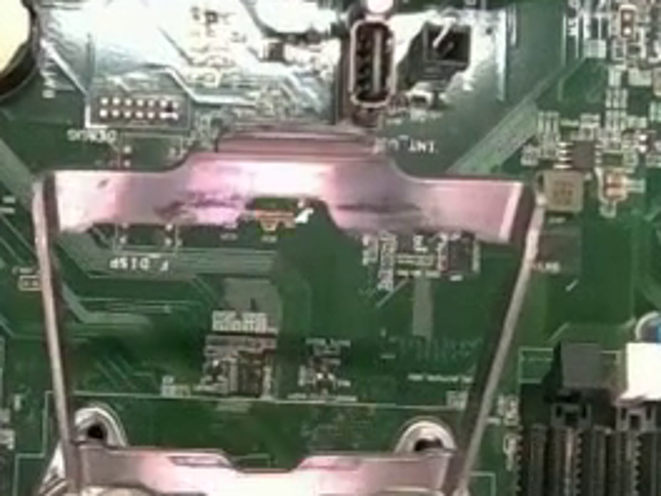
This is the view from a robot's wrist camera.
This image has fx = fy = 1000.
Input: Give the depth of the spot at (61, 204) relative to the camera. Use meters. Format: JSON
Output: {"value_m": 0.163}
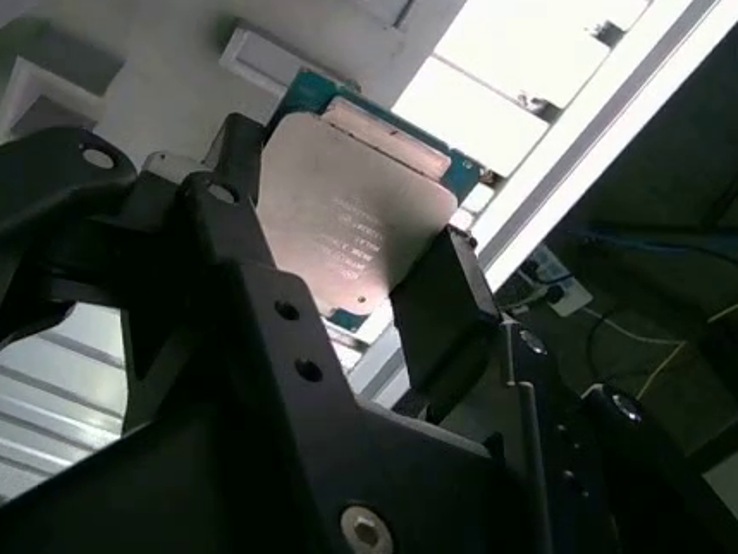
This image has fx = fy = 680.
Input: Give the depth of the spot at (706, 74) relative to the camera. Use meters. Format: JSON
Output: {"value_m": 1.155}
